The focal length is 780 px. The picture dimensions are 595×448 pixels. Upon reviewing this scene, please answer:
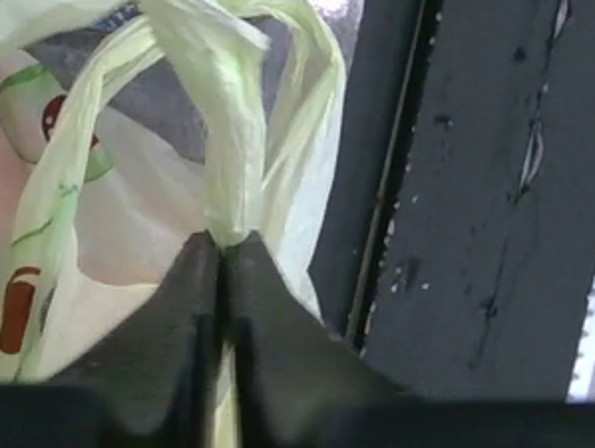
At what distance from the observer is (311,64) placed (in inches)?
9.77

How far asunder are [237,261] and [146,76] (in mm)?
218

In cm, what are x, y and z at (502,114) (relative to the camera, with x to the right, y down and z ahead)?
(9.8, -5.3, 38.0)

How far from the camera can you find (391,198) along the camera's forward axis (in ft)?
1.226

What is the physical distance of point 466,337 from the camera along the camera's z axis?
39.2cm

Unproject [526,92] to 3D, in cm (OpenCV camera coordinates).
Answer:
(11.0, -6.4, 38.2)

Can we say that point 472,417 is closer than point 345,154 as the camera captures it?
Yes

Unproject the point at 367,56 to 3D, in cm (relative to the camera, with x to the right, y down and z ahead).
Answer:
(3.2, -7.8, 36.1)

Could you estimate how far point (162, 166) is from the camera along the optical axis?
11.52 inches

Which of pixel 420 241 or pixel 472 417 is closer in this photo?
pixel 472 417

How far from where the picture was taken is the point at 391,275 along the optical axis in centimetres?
37.7

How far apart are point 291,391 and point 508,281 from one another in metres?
0.332

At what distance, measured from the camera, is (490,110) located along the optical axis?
37.8cm

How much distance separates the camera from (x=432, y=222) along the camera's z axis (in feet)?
1.242

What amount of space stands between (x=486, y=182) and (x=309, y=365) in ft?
1.017

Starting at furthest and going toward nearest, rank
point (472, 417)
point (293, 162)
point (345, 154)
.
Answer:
point (345, 154)
point (293, 162)
point (472, 417)

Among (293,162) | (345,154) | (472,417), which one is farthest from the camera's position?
(345,154)

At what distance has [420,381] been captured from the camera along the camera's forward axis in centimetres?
38.9

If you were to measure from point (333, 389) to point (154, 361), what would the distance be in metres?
0.020

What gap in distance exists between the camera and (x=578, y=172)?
0.397 metres

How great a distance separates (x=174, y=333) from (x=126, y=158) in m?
0.198

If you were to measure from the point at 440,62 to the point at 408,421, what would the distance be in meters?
0.350
